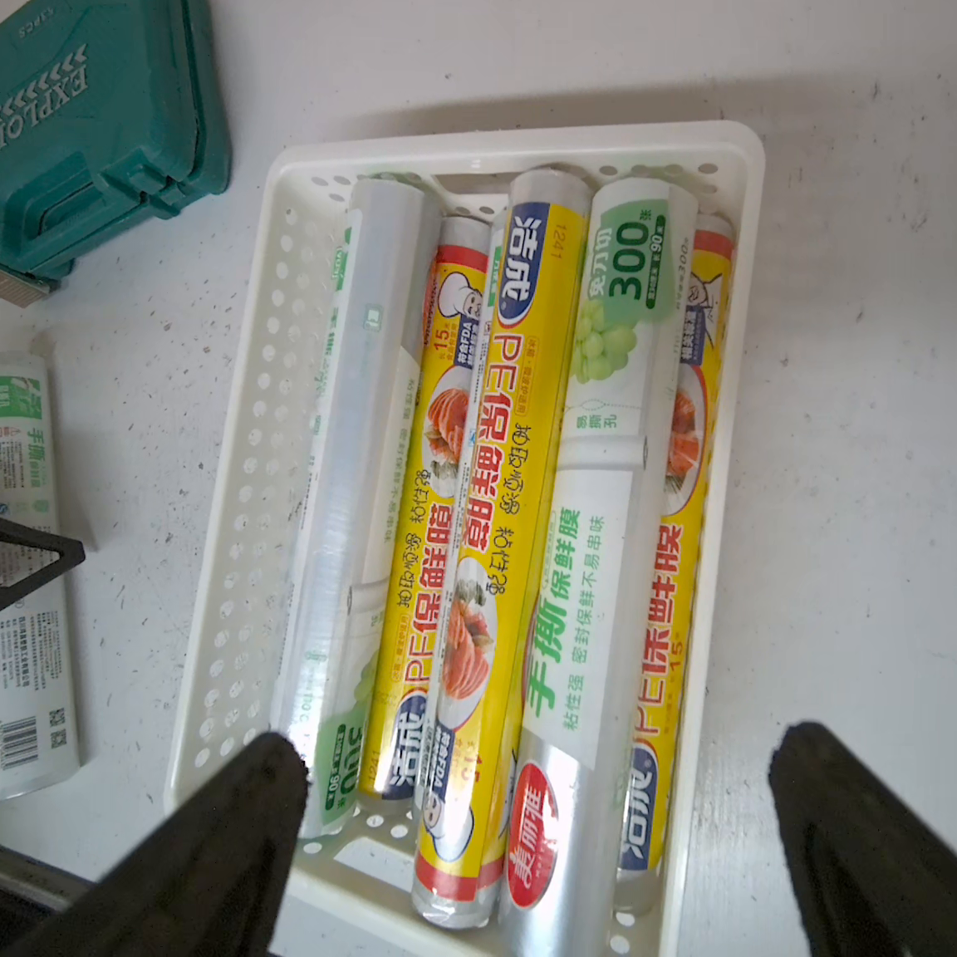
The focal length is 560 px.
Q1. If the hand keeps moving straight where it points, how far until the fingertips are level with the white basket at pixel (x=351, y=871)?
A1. 95 millimetres

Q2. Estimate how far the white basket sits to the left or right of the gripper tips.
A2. 84 millimetres to the left

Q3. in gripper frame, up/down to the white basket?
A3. 205 millimetres down

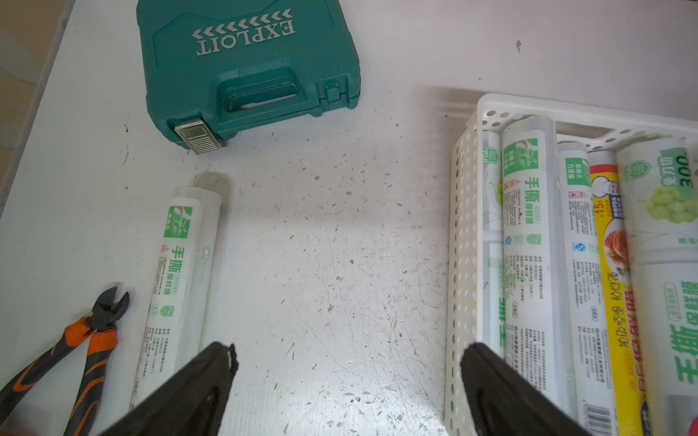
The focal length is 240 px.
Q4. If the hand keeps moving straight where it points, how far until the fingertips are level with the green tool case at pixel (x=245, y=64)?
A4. 260 millimetres

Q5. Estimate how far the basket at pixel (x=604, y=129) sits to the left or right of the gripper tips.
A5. 280 millimetres to the right

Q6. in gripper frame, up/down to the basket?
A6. 48 millimetres up

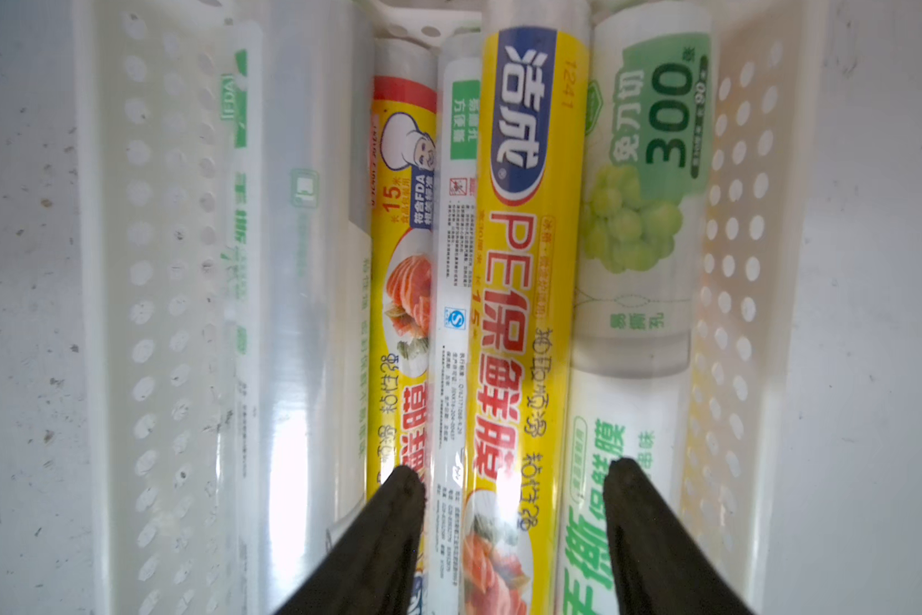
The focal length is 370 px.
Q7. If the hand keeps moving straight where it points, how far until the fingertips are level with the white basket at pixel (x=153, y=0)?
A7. 108 millimetres

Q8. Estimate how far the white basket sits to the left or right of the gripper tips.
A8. 135 millimetres to the left

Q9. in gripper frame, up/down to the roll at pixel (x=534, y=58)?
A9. 93 millimetres up

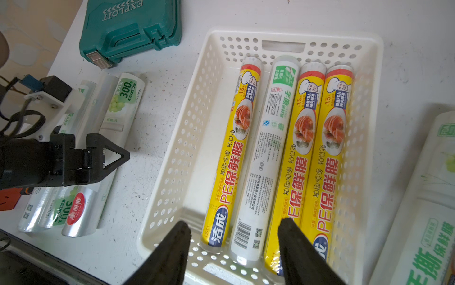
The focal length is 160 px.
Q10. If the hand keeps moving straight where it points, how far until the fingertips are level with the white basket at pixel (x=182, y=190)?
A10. 154 millimetres

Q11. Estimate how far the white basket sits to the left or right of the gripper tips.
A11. 84 millimetres to the left

